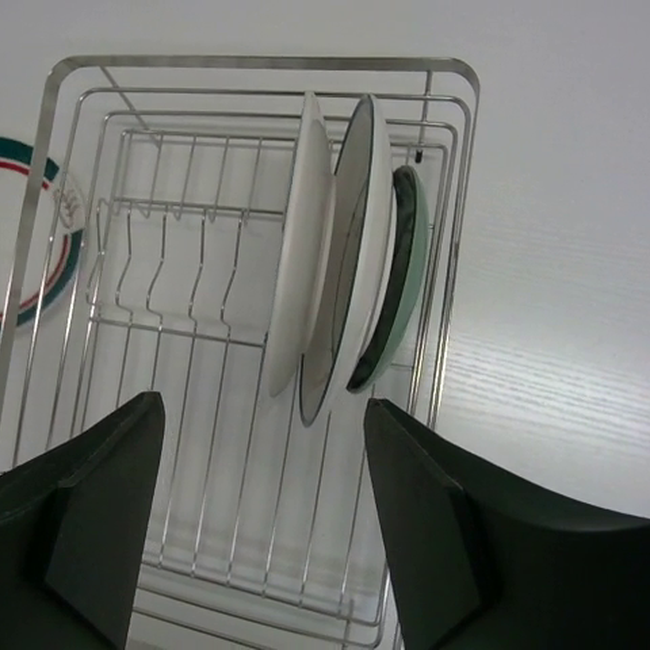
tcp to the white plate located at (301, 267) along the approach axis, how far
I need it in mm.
109 millimetres
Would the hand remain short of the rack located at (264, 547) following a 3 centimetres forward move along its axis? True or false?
true
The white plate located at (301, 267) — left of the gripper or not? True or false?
false
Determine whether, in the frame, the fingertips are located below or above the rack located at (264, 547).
above
